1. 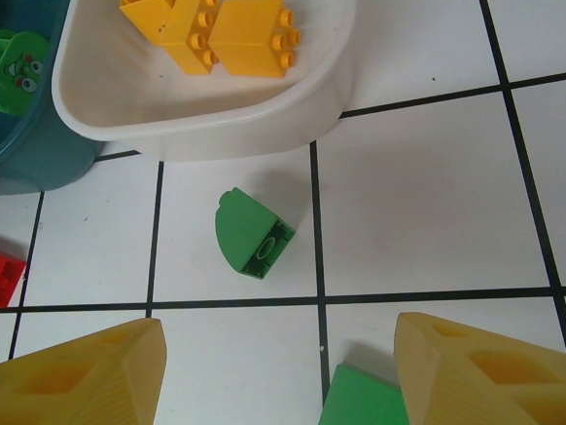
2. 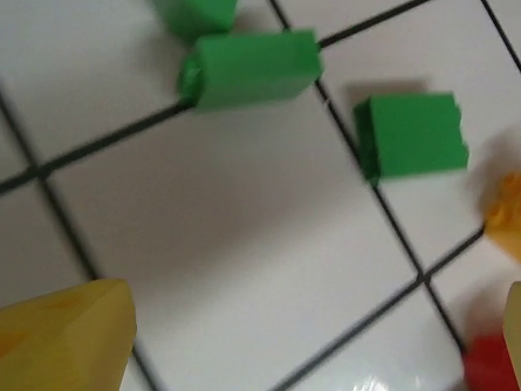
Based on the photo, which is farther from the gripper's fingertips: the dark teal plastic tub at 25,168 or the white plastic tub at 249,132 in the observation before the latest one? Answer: the dark teal plastic tub
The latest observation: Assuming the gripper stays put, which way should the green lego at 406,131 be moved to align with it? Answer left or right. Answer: left
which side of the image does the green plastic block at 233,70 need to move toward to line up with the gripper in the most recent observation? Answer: right
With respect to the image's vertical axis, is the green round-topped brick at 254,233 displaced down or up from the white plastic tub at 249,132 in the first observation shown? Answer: down
